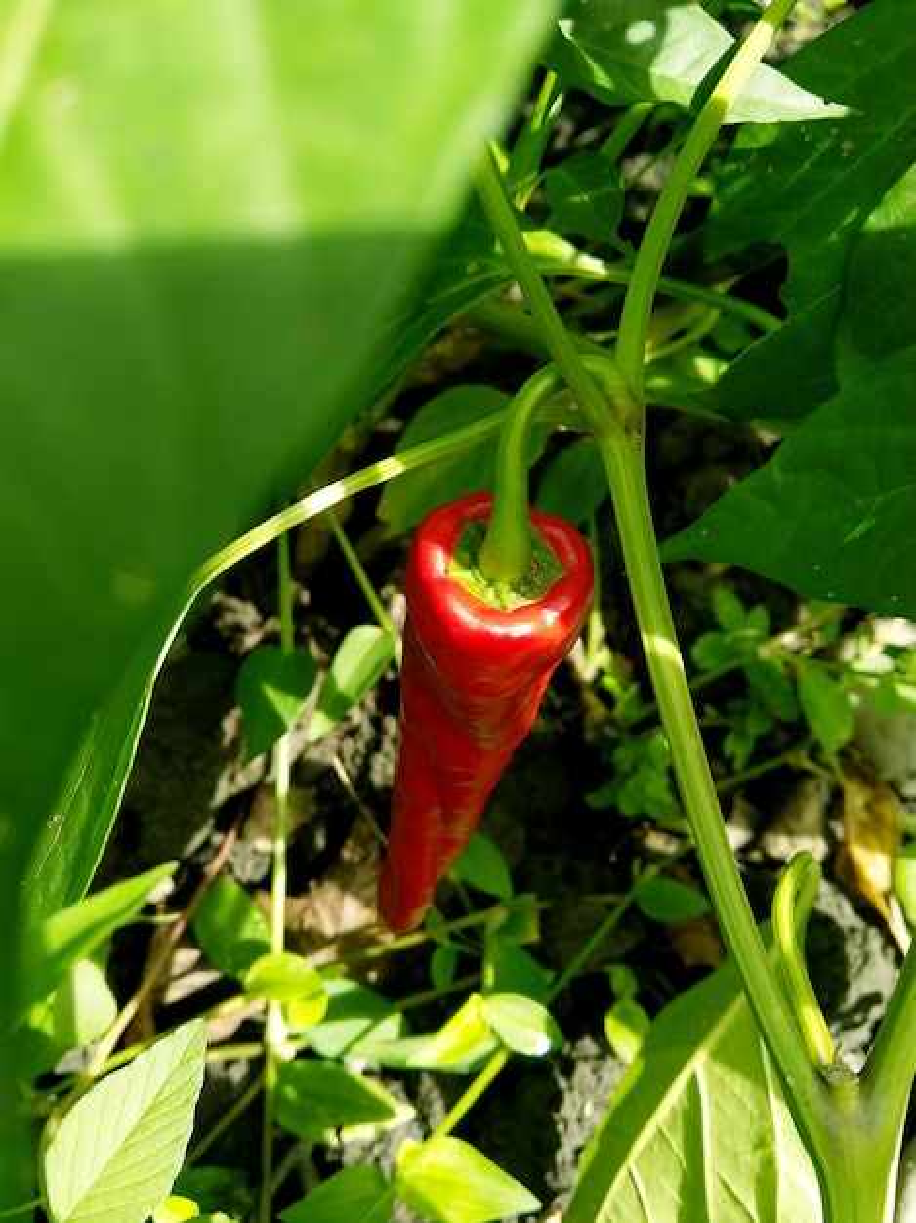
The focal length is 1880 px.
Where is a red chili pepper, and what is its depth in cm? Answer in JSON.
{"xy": [465, 696], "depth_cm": 37.0}
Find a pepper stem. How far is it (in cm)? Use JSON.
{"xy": [514, 485], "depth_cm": 34.0}
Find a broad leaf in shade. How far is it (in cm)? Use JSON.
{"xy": [698, 1126], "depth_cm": 41.4}
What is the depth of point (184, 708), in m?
0.49
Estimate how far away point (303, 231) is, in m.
0.20
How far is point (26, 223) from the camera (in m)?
0.20
